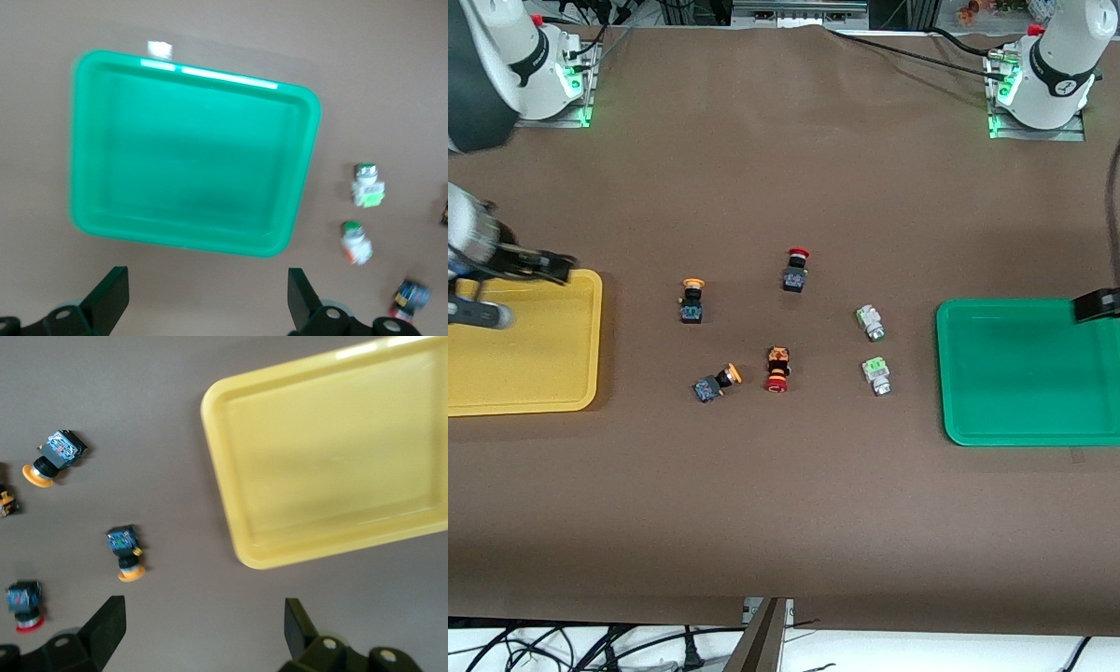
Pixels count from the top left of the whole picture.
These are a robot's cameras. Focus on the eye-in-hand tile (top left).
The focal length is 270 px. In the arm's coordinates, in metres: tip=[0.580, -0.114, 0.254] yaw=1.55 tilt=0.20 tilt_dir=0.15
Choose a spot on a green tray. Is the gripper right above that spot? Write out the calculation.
Green tray: at (192, 154)
Spot straight below the gripper: (212, 164)
Gap right in the picture ≈ -0.030 m
Gap up in the picture ≈ 0.016 m
Picture right, in the arm's axes = (cos(yaw), sin(yaw)) = (cos(1.55), sin(1.55)) = (0.021, 1.000)
Picture up, in the arm's axes = (-sin(yaw), cos(yaw)) = (-1.000, 0.021)
Move = gap right * picture right + gap up * picture up = -0.030 * (0.021, 1.000) + 0.016 * (-1.000, 0.021) = (-0.017, -0.030) m
Target = tip + move = (0.580, -0.114) + (-0.017, -0.030) = (0.563, -0.144) m
Length of the move = sqrt((-0.017)^2 + (-0.030)^2) = 0.034 m
Lined up (within 0.02 m)? 0.034 >= 0.02, so no
